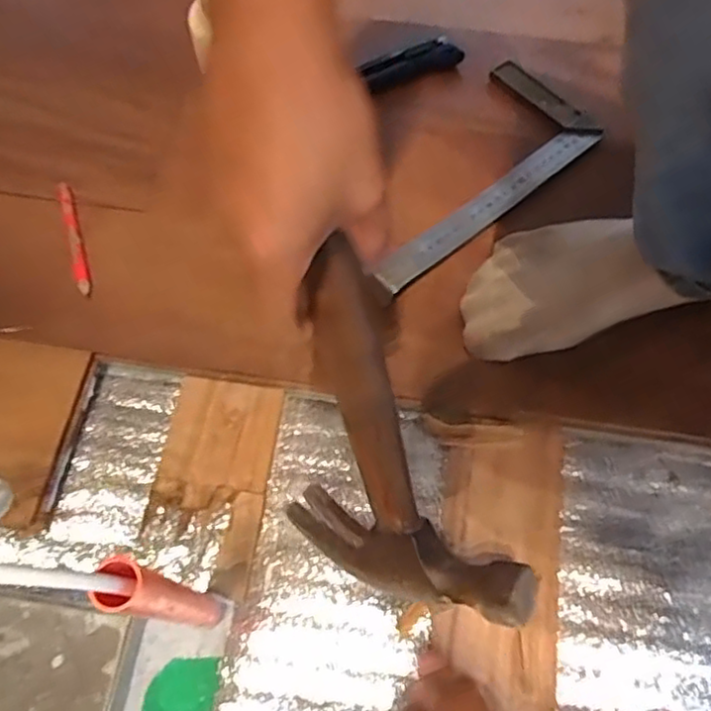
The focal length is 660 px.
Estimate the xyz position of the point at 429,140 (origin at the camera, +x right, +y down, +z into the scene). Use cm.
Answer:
(6.6, -19.4, 59.1)

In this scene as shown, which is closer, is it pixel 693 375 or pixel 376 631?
pixel 376 631

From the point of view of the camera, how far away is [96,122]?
0.59 m

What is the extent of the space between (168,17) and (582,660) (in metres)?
0.69

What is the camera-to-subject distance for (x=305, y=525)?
1.349 feet

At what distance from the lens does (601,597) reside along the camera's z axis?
0.44 m

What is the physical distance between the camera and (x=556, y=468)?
471mm

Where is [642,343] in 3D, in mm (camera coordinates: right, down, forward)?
(218, -9, 500)

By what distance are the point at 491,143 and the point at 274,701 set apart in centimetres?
47.5

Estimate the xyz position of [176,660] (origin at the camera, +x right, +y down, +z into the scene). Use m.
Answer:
(-0.117, 0.200, 0.430)

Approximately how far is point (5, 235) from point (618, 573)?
0.53m

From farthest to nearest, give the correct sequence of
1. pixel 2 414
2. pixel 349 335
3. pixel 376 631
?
1. pixel 2 414
2. pixel 376 631
3. pixel 349 335

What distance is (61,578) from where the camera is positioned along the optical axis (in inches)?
9.06

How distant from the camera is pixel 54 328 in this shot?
0.50 metres

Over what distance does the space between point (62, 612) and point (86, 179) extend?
347 mm

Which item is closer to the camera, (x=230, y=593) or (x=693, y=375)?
(x=230, y=593)

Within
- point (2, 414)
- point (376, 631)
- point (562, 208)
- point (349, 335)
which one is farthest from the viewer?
point (562, 208)

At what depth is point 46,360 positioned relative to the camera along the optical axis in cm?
49.1

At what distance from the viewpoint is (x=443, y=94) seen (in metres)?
0.61

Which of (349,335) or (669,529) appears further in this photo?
(669,529)

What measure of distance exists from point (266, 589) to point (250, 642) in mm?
34

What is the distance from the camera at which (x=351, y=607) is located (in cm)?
43.9

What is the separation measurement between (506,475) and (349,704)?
0.603 feet
